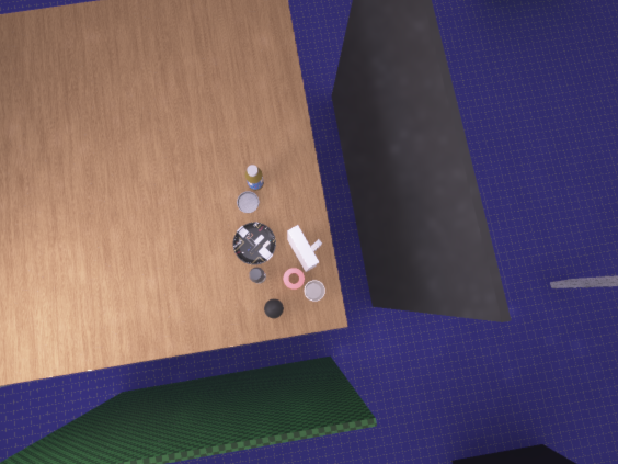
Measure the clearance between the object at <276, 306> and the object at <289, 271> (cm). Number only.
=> 4.6
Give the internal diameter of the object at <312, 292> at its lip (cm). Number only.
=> 5.6
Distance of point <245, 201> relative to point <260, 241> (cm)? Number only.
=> 13.5
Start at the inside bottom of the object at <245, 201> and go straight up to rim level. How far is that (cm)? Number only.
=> 1.0
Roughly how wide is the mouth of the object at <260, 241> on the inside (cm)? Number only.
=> 12.3
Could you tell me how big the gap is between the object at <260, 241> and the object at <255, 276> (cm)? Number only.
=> 1.2
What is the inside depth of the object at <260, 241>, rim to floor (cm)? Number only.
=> 1.1
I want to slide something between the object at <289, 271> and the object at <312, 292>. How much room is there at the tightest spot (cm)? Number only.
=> 1.1
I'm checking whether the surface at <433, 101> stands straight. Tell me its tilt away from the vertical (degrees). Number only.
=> 0
